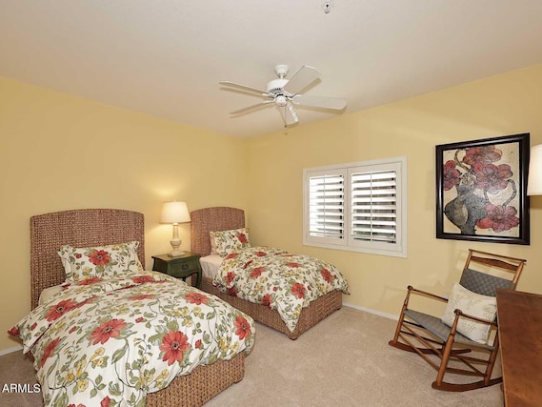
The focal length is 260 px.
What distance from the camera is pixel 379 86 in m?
2.72

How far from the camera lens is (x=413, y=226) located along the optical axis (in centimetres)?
302

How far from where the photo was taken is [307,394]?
6.43 feet

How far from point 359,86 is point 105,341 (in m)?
3.00

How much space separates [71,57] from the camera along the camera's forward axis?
7.22ft

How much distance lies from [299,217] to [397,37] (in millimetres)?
2707

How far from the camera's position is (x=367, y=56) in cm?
217

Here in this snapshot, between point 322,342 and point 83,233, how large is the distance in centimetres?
287

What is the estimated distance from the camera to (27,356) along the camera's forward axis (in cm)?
253

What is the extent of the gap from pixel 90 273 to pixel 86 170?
1193 mm

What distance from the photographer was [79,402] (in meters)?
1.32

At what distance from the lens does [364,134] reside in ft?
11.2

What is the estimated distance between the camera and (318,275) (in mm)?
3141

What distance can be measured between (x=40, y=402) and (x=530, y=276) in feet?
13.6

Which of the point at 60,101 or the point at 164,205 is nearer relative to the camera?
the point at 60,101

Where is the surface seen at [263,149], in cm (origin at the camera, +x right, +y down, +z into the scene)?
(-13, -97, 466)

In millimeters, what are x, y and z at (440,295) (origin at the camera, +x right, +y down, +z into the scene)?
(1870, 1007, 2840)

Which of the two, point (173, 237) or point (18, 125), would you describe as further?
point (173, 237)

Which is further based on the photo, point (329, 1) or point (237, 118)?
point (237, 118)

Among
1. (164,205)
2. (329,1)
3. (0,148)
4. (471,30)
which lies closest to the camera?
(329,1)

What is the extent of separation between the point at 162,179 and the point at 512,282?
400 centimetres

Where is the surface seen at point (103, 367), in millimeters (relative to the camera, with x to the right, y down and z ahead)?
(-894, 876, 1417)

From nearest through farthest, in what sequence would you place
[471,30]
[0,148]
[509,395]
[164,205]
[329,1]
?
[509,395]
[329,1]
[471,30]
[0,148]
[164,205]
